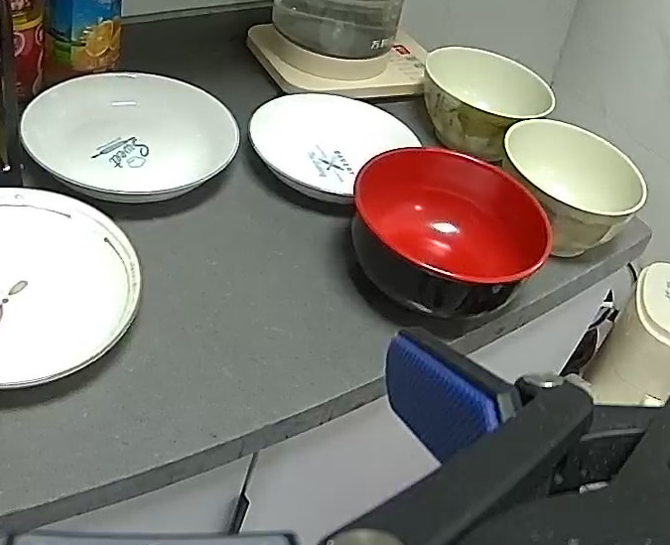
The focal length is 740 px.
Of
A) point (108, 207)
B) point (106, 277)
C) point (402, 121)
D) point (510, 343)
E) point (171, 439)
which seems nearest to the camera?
point (171, 439)

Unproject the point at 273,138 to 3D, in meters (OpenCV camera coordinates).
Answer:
(-0.059, -0.129, 0.706)

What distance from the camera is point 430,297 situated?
1.793 ft

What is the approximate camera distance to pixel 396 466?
71.7 cm

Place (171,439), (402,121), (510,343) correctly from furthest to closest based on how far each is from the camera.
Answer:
(402,121), (510,343), (171,439)

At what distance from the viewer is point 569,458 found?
3.74 inches

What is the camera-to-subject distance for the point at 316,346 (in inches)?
21.70

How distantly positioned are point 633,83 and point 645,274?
1.270 ft

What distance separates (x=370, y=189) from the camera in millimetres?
601

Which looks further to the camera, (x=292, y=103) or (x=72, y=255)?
(x=292, y=103)

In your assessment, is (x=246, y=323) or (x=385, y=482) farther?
(x=385, y=482)

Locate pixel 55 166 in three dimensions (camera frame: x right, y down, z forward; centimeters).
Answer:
(-24.3, -9.1, 60.7)

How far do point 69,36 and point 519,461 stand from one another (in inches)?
27.16

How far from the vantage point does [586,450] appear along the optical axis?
0.096 meters

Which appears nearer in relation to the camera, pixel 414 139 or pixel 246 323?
pixel 246 323

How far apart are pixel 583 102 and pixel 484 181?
88.3cm

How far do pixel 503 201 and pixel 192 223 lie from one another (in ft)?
0.878

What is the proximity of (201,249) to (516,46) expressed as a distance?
895 millimetres

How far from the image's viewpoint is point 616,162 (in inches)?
27.81

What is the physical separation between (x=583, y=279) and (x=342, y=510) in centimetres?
31.9

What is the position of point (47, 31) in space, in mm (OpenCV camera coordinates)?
(-283, -240, 669)

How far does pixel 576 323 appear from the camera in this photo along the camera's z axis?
79.3cm

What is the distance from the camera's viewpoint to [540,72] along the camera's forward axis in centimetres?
138.0
